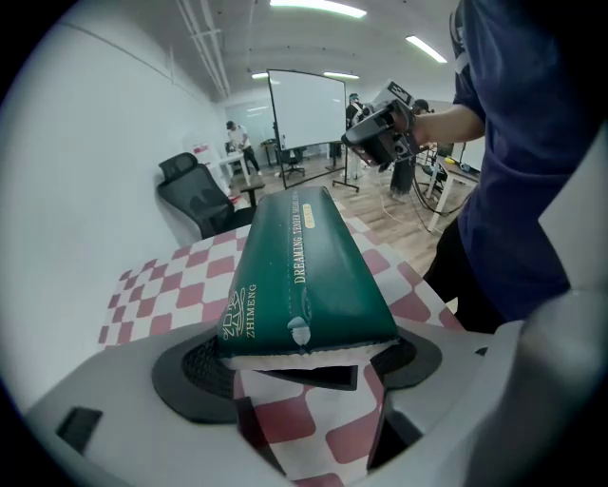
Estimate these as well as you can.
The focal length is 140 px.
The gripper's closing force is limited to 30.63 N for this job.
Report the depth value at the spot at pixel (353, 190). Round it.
232 centimetres
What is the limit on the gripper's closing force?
The gripper's closing force is limited to 30.63 N.
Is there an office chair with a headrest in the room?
Yes, there is an office chair with a headrest.
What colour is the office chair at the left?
Black
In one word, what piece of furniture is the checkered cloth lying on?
Table
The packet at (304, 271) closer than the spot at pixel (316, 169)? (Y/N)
Y
